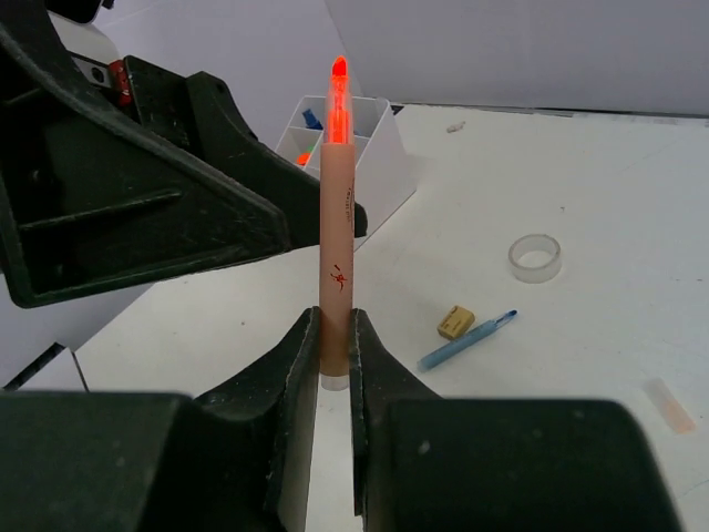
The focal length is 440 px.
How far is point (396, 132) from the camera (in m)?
0.545
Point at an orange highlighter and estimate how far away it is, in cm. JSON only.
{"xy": [338, 154], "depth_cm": 13.1}
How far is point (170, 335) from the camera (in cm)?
61.0
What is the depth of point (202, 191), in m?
0.126
